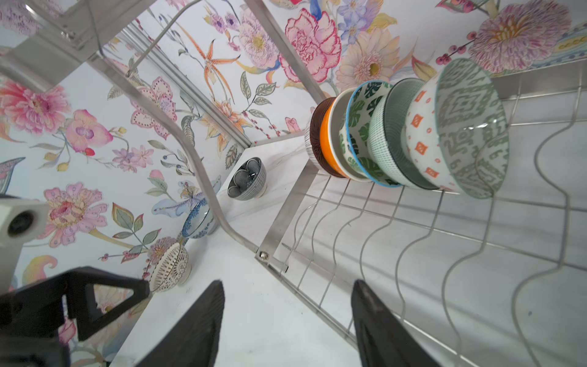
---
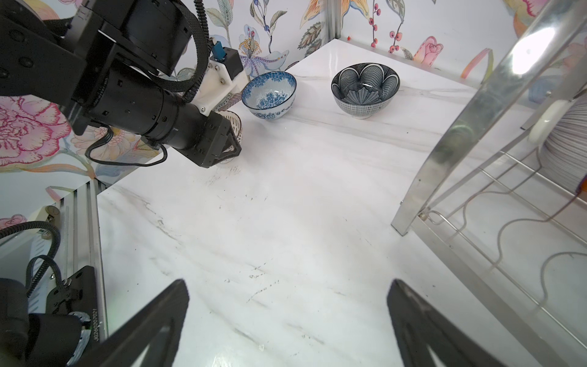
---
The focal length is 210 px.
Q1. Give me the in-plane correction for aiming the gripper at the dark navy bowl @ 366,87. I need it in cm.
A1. 16.6 cm to the right; 4.7 cm up.

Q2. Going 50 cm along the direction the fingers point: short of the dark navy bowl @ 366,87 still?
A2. No.

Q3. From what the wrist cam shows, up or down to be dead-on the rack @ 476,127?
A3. Up.

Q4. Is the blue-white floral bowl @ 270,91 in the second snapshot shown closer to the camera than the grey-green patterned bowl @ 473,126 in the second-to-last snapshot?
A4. No.

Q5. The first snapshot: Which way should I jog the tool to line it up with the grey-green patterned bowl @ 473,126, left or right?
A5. Right.

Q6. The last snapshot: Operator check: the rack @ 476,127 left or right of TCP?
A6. Right.

